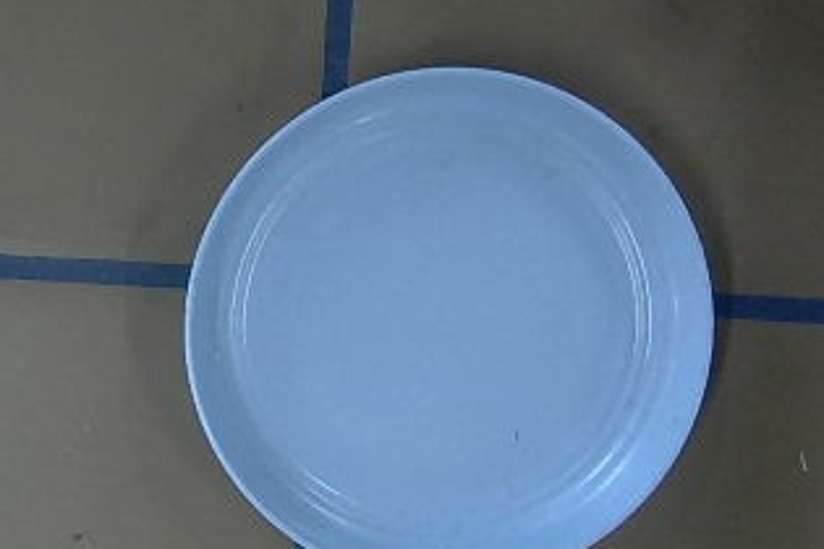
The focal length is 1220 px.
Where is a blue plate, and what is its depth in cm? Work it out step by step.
Location: (448, 328)
Endpoints: (262, 513), (634, 142)
Apparent size = sqrt((634 - 262)^2 + (513 - 142)^2) = 525 px
Physical size: about 20.2 cm
Distance from the camera = focal length * physical size / apparent size = 1220 * 20.2 / 525 = 46.9 cm
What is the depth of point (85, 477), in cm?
49.6
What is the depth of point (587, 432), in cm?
48.4
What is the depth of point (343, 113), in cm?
46.5
